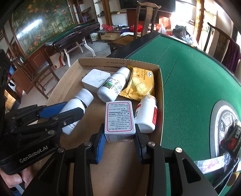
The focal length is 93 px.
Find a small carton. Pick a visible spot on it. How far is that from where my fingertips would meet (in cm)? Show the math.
Where the fingertips would meet: pixel (120, 127), depth ≈ 12.9 cm
Small carton: pixel (120, 117), depth ≈ 10.7 cm
Forward = object depth − fingertip depth = 10.7 − 12.9 = -2.2 cm
Right of the fingertips ≈ -0.1 cm
Down from the fingertips ≈ -1.8 cm
Distance = √(forward² + right² + down²) = √((-2.2)² + (-0.1)² + (-1.8)²) = 2.8 cm
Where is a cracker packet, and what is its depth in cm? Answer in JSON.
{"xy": [140, 83], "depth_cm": 16.4}
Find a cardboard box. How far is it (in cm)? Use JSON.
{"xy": [161, 90], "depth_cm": 14.8}
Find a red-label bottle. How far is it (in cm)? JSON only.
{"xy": [147, 116], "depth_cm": 12.4}
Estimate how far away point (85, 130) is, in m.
0.149
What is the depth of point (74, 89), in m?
0.201
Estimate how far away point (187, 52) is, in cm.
28.3
